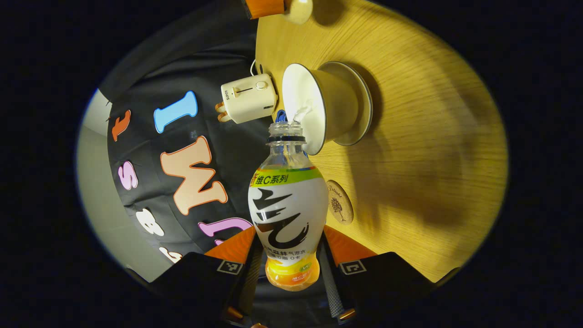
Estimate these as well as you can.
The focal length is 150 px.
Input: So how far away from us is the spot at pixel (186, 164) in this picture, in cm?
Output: 53.8 centimetres
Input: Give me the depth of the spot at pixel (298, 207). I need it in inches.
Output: 3.2 inches
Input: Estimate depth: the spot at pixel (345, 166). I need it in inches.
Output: 7.5 inches
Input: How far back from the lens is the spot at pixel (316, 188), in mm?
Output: 89 millimetres
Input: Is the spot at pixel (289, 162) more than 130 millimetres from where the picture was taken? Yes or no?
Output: no
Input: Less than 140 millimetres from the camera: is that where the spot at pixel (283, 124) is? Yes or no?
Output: yes
